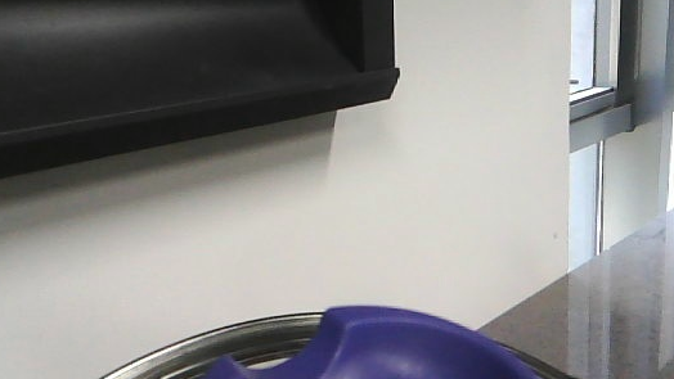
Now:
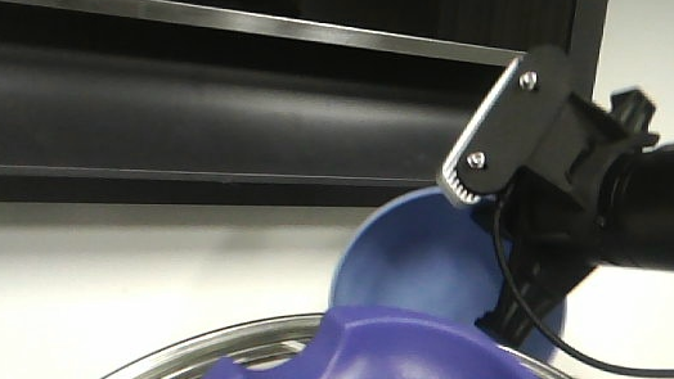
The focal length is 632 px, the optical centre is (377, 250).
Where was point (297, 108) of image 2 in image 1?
[2, 26]
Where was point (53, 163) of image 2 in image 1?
out of view
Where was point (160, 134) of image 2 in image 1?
out of view
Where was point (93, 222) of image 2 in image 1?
out of view
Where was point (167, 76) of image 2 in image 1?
out of view
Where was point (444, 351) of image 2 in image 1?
moved
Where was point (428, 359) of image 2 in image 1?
moved
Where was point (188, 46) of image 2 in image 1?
out of view
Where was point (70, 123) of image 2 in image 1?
out of view
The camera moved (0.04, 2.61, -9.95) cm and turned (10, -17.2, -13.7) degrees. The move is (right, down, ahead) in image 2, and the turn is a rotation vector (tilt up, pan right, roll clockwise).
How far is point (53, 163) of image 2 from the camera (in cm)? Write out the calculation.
Match in image 1: out of view, so can't triangulate
Estimated depth ~ 40.7 cm
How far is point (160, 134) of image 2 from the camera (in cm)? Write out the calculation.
Match in image 1: out of view, so can't triangulate
Estimated depth ~ 43.9 cm
